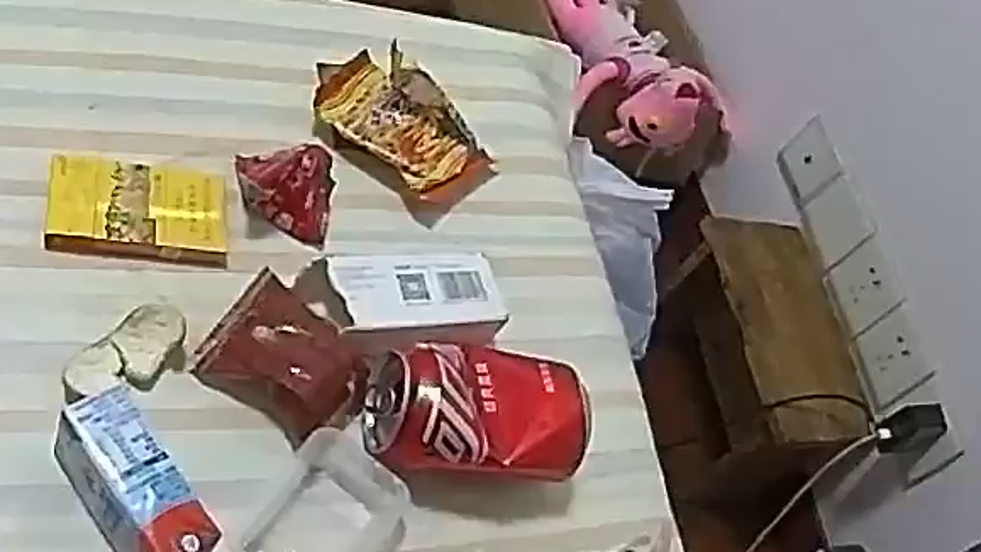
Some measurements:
- With the wrist camera held in place, toward which side should the yellow box at (x=134, y=212) be moved to centre it horizontally in the image?
- right
- Pretend the robot grabs the pink plush toy and brings it to the orange snack bag at (x=400, y=121). Does the gripper carry it left or right in the frame?
- left
- Would the small milk carton at (x=134, y=488) have to shift to the right or to the left to be centred horizontally in the shot?
- right
